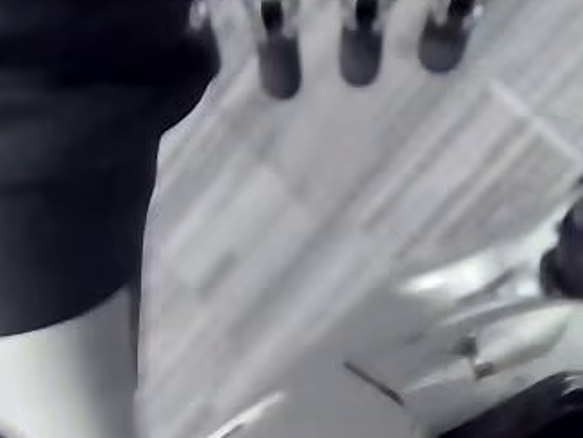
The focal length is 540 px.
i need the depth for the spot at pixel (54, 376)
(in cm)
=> 7
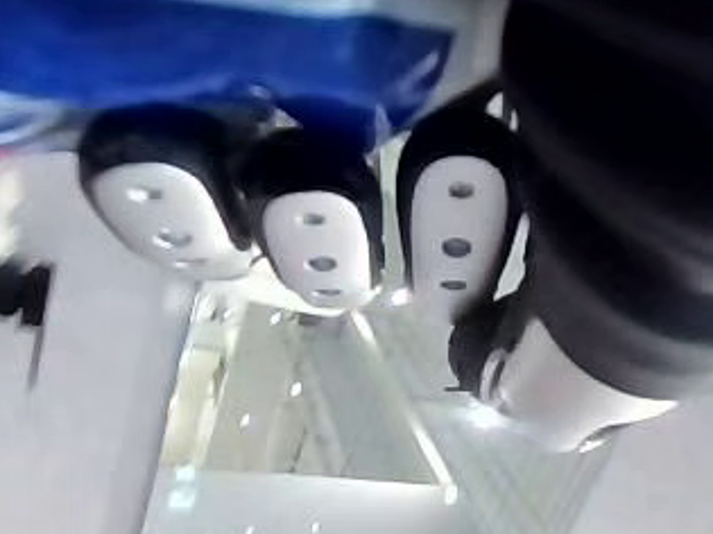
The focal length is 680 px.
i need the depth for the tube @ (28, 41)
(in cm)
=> 7
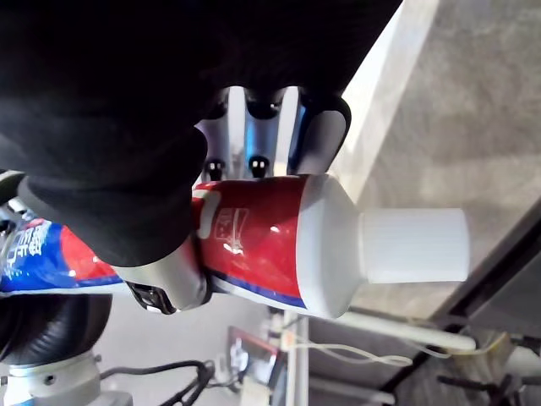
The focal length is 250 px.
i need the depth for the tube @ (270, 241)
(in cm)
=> 7
